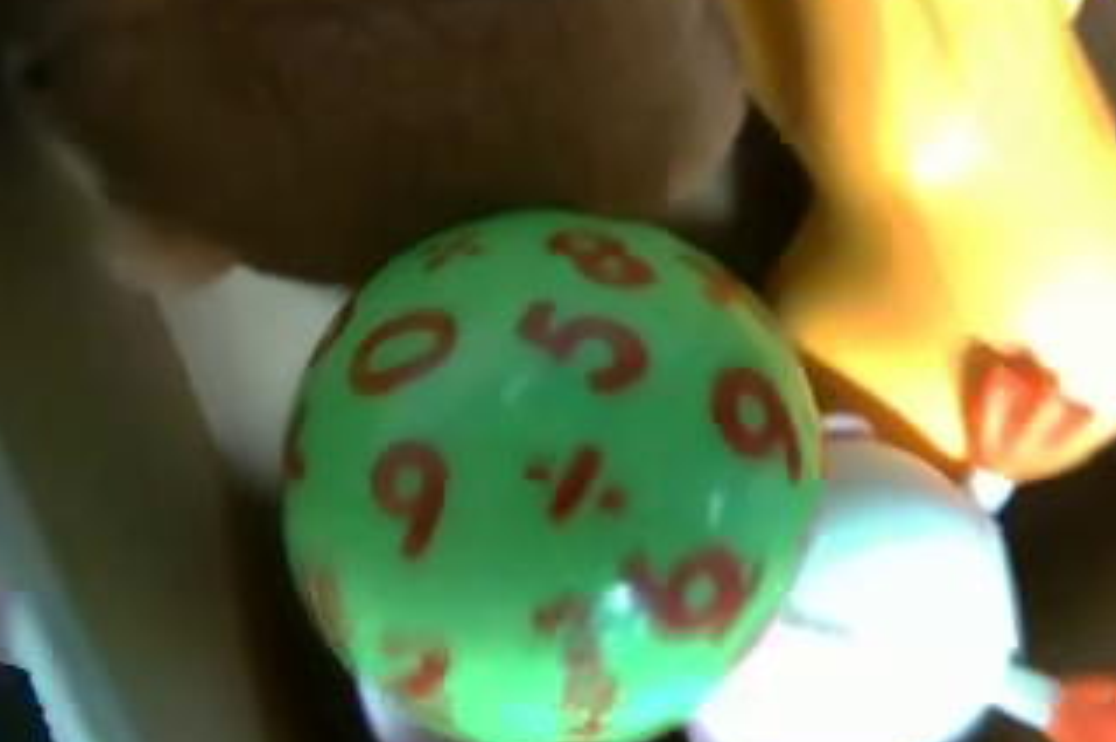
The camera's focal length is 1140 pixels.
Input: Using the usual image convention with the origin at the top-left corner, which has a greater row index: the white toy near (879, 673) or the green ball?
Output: the white toy
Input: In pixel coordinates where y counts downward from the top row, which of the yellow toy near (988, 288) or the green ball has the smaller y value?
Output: the yellow toy
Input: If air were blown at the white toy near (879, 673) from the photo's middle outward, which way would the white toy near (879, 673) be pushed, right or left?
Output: right
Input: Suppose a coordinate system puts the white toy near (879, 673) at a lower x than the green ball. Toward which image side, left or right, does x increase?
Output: left
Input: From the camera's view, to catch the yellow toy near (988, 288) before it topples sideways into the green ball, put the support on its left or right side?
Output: left
